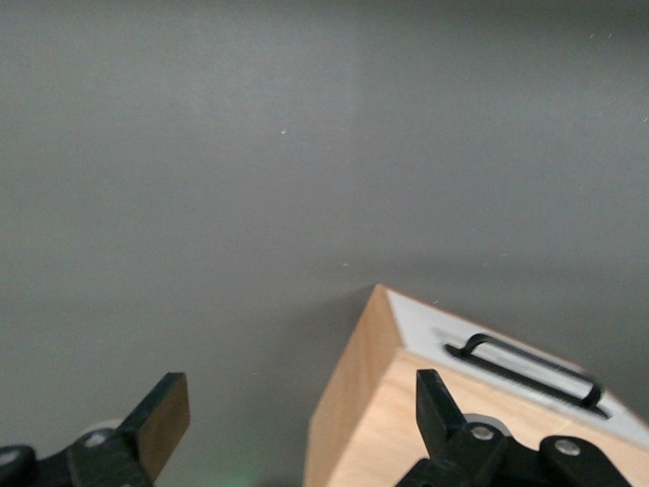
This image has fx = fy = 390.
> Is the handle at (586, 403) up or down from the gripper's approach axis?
down
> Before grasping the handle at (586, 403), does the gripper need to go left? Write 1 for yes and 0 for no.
0
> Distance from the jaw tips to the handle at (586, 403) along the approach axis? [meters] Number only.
0.27
